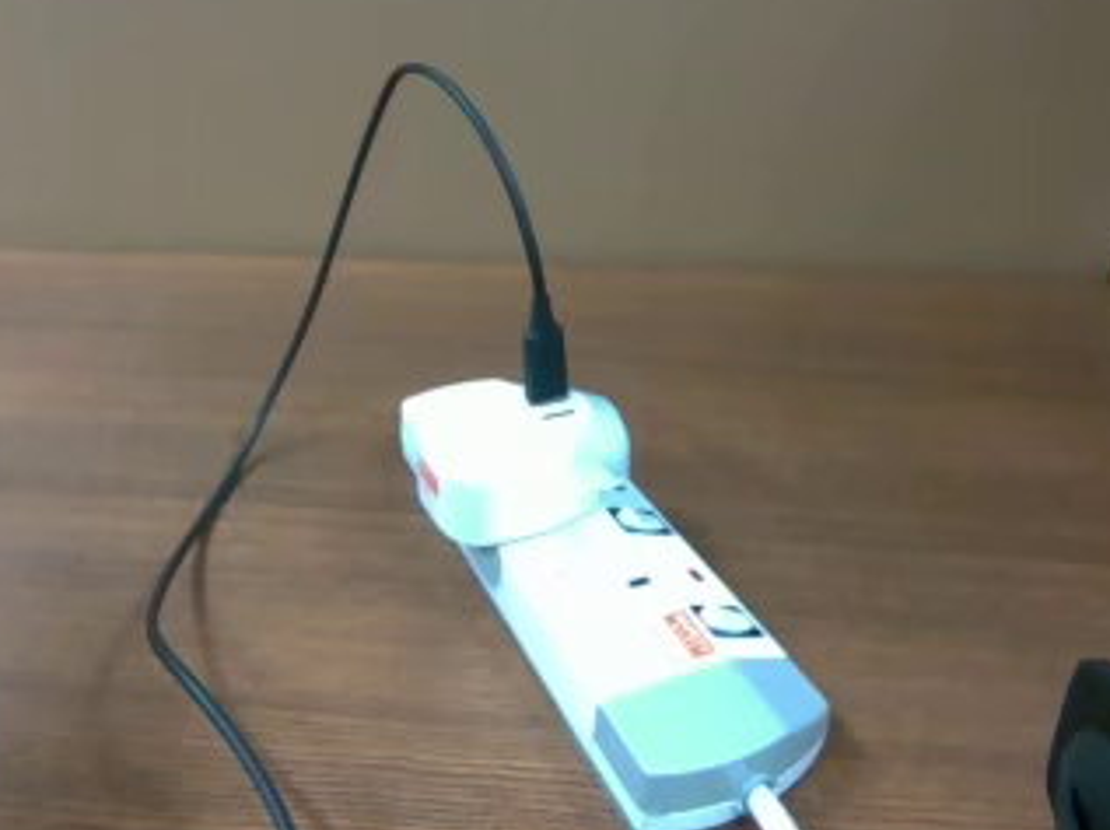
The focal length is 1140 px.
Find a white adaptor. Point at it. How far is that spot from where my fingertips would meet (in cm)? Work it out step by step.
Where the fingertips would meet: pixel (504, 712), depth ≈ 9.5 cm
White adaptor: pixel (695, 705), depth ≈ 31.2 cm
Ahead = object depth - fingertip depth = 31.2 - 9.5 = 21.7 cm
Right of the fingertips ≈ 5.2 cm
Down from the fingertips ≈ 7.8 cm
Straight-line distance = sqrt(ahead^2 + right^2 + down^2) = sqrt(21.7^2 + 5.2^2 + 7.8^2) = 23.6 cm
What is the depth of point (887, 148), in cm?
61.7
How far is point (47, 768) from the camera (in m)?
0.322
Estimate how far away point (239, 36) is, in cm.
60.7
